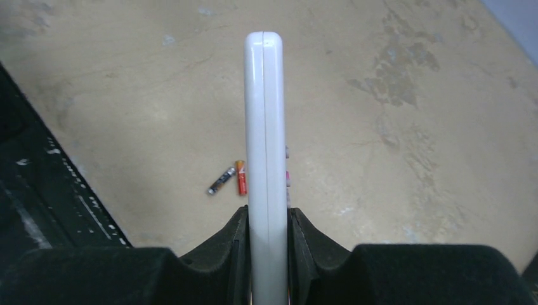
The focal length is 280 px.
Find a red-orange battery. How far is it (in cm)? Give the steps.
Position in the image: (240, 163)
Endpoints: (239, 160), (243, 195)
Span in the image = √((243 - 239)² + (195 - 160)²) = 35 px
Physical span ≈ 4.4 cm
Distance from the camera = focal length · physical span / span in the image = 280 · 4.4 / 35 = 35.2 cm
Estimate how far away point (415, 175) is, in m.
0.403
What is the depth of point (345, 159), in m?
0.386
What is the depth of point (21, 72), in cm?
32.8
